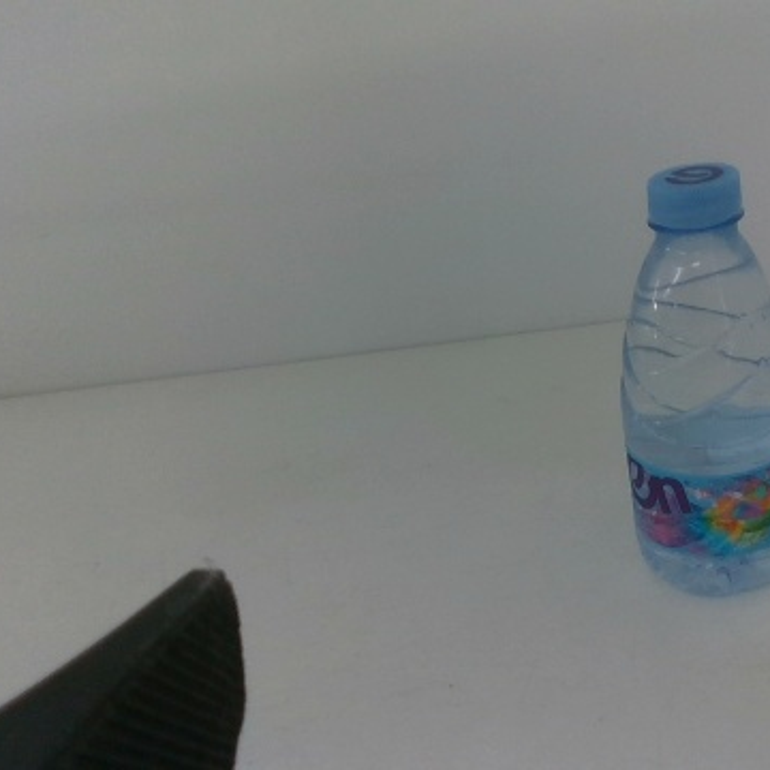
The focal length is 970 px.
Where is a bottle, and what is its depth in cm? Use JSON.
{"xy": [709, 407], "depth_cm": 33.4}
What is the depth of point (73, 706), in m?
0.083
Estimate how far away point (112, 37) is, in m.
0.560
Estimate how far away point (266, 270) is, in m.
0.627
